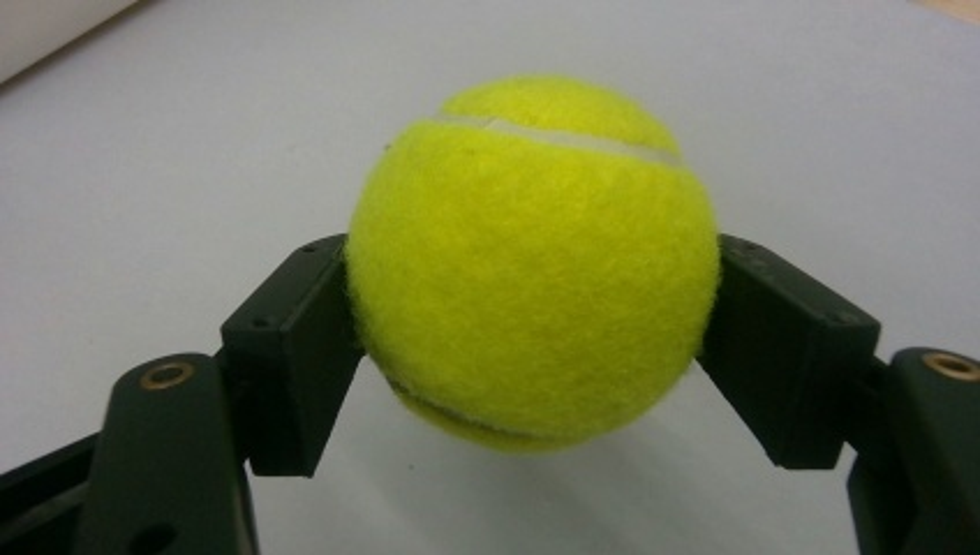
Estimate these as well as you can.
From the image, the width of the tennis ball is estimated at 60 mm.
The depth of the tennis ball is 71 mm.
